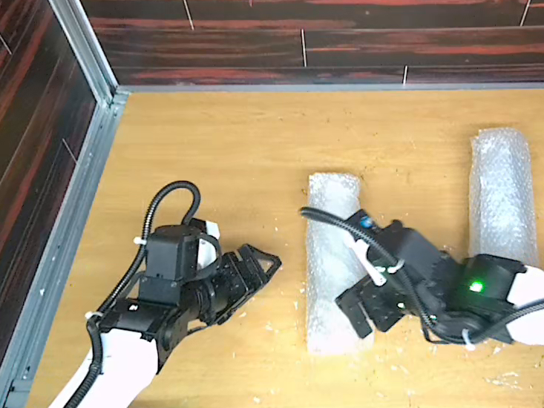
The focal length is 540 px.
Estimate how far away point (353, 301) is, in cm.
70.1
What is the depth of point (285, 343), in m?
0.867
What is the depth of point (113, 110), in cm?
121.0
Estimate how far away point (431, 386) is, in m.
0.832
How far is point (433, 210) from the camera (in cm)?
102.9
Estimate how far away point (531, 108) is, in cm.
119.3
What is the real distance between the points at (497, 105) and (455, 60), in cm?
13.6
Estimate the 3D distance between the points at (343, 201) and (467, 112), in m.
0.411
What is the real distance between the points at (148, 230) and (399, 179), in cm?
54.5
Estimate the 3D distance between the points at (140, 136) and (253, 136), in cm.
23.8
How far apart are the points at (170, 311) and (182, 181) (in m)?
0.160
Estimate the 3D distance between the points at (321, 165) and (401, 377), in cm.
42.9
